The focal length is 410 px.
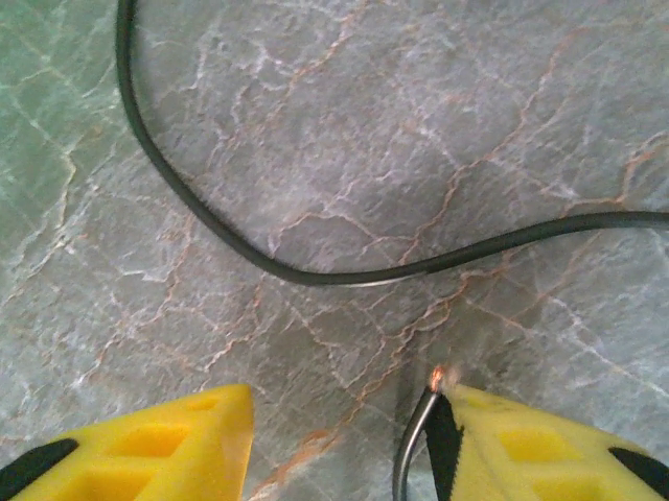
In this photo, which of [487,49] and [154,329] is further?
[154,329]

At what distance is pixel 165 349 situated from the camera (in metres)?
0.106

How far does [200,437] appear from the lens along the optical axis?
68 mm

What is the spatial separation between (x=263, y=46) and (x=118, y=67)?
0.037 meters

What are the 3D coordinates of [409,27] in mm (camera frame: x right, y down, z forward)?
(17, -47, 85)

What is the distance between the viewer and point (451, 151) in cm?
8.6

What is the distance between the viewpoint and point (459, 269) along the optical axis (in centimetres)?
8.9

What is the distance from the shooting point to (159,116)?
0.099 m

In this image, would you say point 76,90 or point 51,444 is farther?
point 76,90

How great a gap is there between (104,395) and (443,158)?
0.107m

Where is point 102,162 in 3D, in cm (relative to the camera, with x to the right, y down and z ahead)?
(-5.7, -2.3, 10.3)

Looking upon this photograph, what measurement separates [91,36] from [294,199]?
0.214ft

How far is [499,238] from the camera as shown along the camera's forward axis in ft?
0.279

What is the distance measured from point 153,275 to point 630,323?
109 mm

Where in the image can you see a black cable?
[345, 280]

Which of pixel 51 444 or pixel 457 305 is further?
pixel 457 305

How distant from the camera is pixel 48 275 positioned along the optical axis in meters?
0.111

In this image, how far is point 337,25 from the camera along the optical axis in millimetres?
88

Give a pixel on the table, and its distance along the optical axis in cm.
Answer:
[470,104], 8.4 cm
